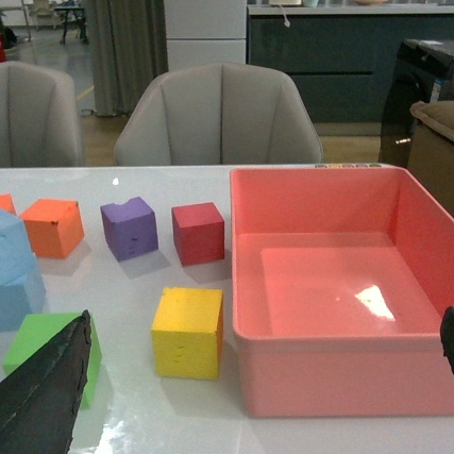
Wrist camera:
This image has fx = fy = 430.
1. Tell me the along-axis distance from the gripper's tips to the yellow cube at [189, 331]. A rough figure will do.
0.20 m.
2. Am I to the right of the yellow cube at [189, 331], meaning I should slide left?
Yep.
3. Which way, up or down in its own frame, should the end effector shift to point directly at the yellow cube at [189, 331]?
Down.
